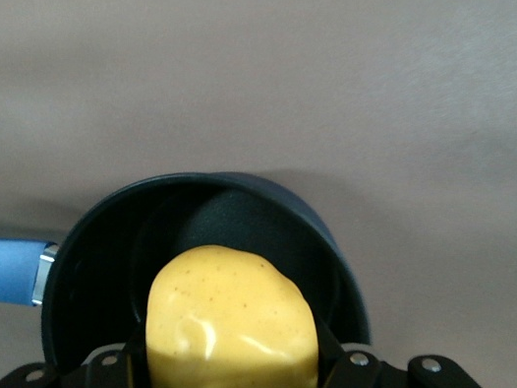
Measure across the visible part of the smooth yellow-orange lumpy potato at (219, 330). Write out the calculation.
Physical size: about 5.4 cm
Edges: (146, 330), (315, 330)
Apparent size = 315 - 146 = 169 px
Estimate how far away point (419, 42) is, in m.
0.24
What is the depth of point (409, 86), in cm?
23.9
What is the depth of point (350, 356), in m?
0.11
